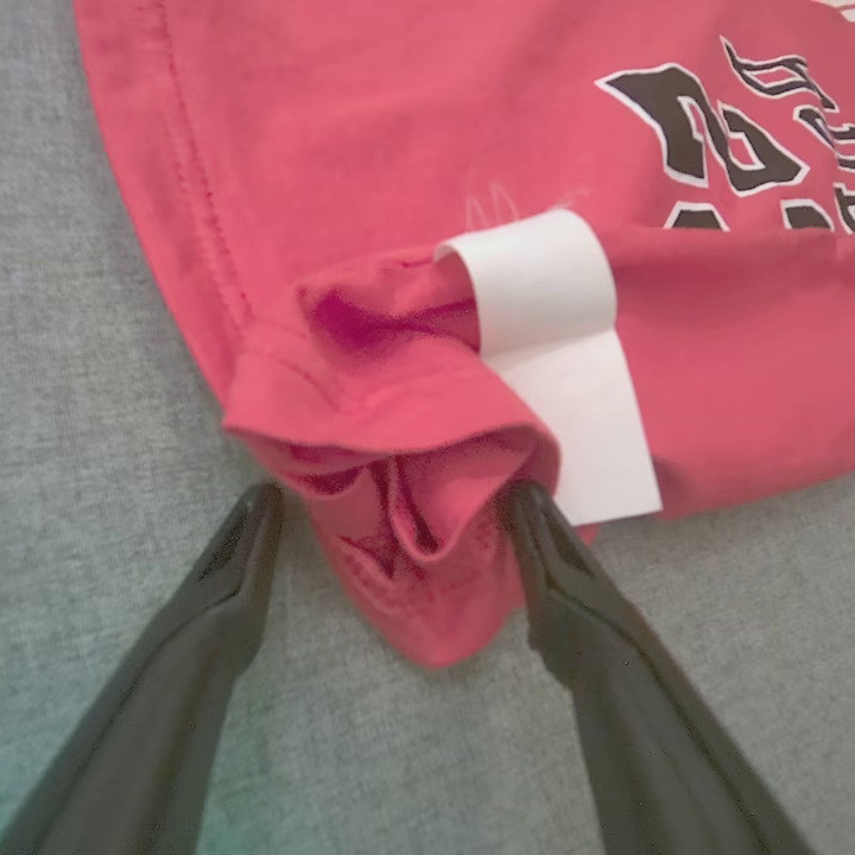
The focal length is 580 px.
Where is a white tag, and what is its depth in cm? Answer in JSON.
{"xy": [537, 263], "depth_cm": 10.1}
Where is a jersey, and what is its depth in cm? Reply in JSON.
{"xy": [336, 132], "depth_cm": 12.7}
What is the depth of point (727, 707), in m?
0.129
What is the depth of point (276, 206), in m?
0.114
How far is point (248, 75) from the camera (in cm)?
12.2
